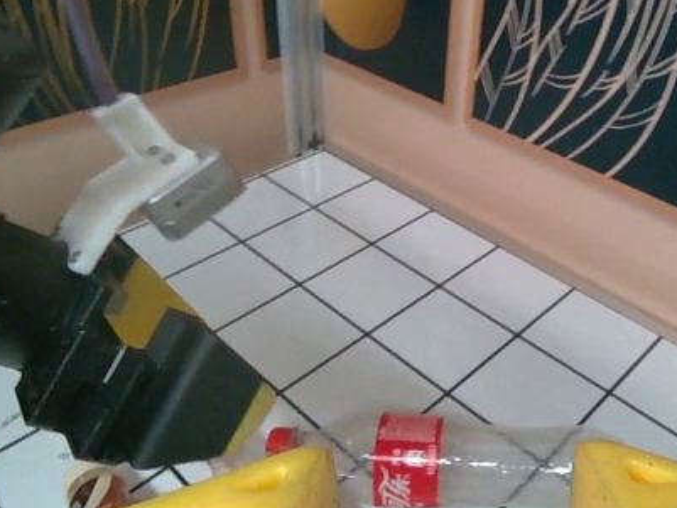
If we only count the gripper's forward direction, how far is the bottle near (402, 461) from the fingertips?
roughly 265mm
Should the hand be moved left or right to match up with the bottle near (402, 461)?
left
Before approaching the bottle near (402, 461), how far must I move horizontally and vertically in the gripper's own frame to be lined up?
27mm left, 266mm down
